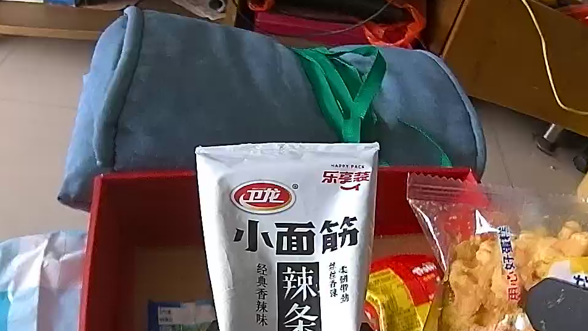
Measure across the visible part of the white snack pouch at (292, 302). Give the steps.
Physical size ≈ 4.6 cm
Opposite edges: (214, 302), (363, 302)
Size in the image = 363 - 214 = 149 px
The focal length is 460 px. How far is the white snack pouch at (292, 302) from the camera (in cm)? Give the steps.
Distance from the camera = focal length * physical size / size in the image = 460 * 4.6 / 149 = 14.2 cm
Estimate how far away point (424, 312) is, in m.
0.308
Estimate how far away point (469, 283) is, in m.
0.161
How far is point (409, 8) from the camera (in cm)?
79.6
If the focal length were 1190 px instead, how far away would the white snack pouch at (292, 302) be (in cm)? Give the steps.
Distance from the camera = focal length * physical size / size in the image = 1190 * 4.6 / 149 = 36.7 cm
